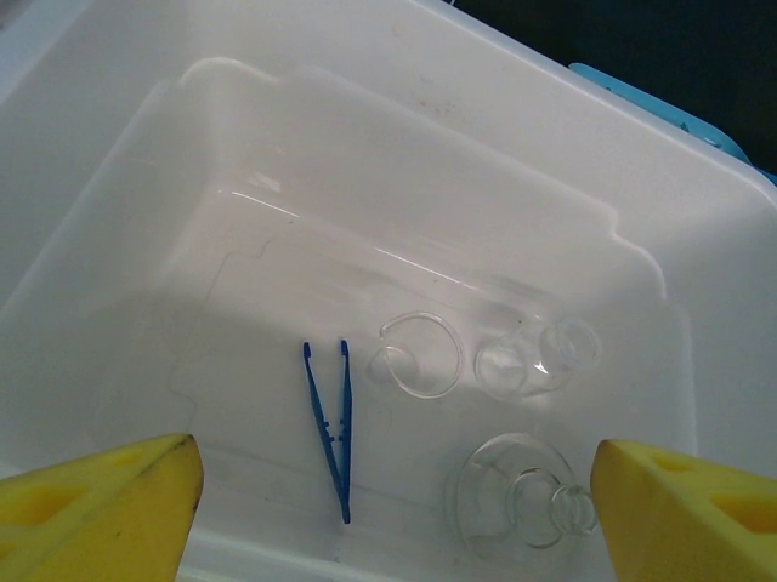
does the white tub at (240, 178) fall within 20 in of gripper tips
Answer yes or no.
Yes
